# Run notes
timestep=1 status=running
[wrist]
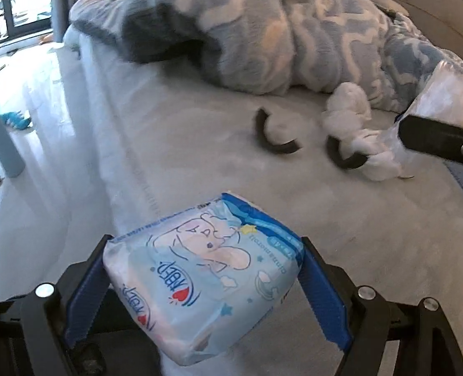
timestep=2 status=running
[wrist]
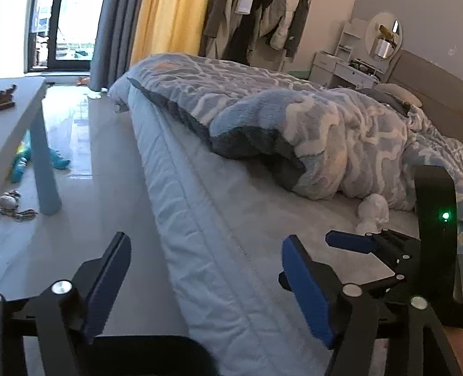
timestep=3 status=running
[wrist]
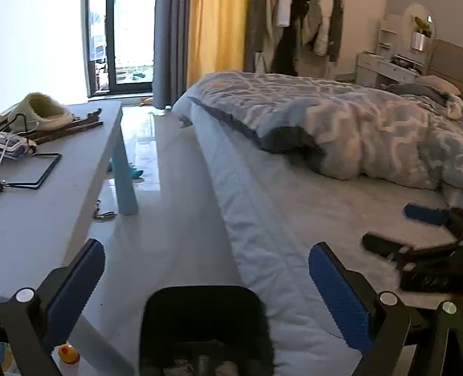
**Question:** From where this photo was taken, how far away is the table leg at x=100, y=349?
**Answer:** 0.363 m

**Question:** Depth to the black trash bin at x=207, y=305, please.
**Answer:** 0.496 m

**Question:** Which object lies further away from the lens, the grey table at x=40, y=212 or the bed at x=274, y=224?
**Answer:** The bed

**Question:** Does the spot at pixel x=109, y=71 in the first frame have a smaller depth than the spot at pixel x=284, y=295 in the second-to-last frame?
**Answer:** No

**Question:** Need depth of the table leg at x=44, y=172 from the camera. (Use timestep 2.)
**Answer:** 0.638 m

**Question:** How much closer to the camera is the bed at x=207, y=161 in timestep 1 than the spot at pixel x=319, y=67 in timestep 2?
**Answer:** 2.079 m

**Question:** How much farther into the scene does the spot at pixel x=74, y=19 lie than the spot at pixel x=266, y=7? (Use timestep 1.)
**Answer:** 0.199 m

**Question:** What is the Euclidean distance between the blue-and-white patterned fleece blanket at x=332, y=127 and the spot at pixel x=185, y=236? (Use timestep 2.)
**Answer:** 0.288 m

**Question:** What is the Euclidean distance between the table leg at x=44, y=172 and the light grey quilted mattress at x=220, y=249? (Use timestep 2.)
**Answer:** 0.643 m

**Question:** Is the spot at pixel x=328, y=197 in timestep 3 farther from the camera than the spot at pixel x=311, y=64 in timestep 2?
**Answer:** No

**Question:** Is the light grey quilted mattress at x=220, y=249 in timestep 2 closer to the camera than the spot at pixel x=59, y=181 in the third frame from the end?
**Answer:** Yes

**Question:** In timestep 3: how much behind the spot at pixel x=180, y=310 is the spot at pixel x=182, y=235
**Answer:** 0.442 m

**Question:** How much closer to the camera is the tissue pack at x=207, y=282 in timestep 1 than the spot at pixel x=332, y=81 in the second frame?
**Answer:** 2.114 m

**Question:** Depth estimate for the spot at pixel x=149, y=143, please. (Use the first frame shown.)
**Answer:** 0.227 m

